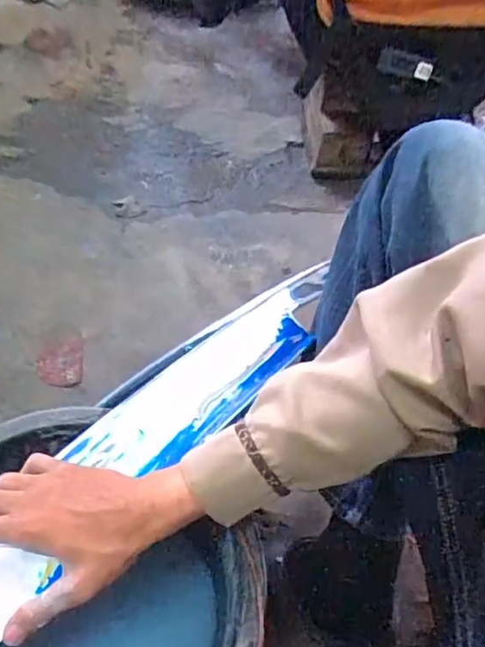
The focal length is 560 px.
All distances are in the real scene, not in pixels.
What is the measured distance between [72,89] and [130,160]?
0.24 m

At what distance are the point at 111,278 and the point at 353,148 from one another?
1.651ft

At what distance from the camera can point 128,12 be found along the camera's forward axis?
4.699 feet

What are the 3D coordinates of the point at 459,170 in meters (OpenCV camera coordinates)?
(0.169, -0.112, 0.488)

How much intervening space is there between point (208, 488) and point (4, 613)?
0.595ft

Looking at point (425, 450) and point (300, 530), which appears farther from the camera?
point (300, 530)

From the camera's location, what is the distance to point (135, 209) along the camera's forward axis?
107.3 centimetres

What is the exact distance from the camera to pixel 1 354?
2.729 ft

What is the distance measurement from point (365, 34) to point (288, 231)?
29.9cm

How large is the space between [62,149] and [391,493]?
932 millimetres

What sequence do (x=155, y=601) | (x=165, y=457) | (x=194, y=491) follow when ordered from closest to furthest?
(x=194, y=491) → (x=165, y=457) → (x=155, y=601)

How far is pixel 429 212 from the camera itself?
0.47m

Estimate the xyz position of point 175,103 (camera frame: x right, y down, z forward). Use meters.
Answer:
(-0.145, -0.429, 1.252)

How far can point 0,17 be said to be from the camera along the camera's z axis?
1.40 m

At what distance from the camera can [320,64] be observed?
96.0cm

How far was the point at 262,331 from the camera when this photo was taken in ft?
1.97

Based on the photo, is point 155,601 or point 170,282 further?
point 170,282

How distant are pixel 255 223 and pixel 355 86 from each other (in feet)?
0.85

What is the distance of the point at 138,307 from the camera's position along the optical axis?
924mm

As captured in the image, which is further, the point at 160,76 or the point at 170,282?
the point at 160,76

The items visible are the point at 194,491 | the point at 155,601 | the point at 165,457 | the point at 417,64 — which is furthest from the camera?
the point at 417,64

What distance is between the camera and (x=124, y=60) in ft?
4.26

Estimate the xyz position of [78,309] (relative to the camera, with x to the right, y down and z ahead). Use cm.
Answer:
(-26.4, -1.3, 89.3)
